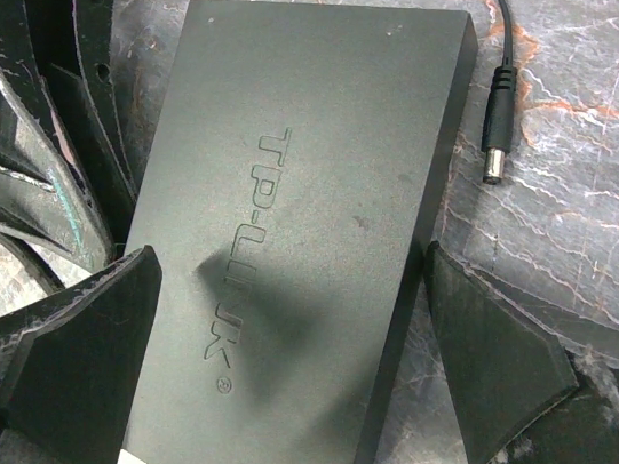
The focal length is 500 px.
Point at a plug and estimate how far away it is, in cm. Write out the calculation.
Location: (499, 119)
Opposite edges: (491, 184), (506, 65)
Span in pixels = sqrt((506 - 491)**2 + (184 - 65)**2) = 120 px
Physical span ~ 3.6 cm
Depth = focal length * physical span / span in pixels = 500 * 3.6 / 120 = 15.0 cm
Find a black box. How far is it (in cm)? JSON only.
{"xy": [296, 176], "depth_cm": 15.1}
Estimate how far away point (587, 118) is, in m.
0.139
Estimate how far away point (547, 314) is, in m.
0.092
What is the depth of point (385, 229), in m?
0.137
